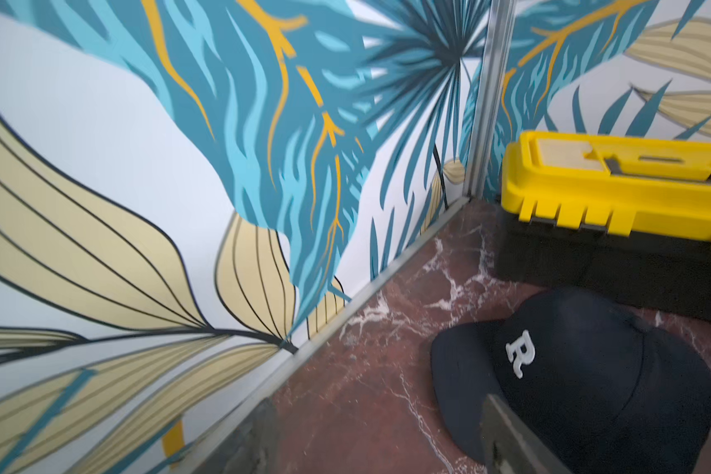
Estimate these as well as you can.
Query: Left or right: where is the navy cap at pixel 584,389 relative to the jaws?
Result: Right for the navy cap at pixel 584,389.
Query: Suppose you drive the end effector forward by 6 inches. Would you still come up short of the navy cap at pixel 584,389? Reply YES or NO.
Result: NO
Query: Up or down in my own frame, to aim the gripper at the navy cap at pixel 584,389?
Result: You'd move down.
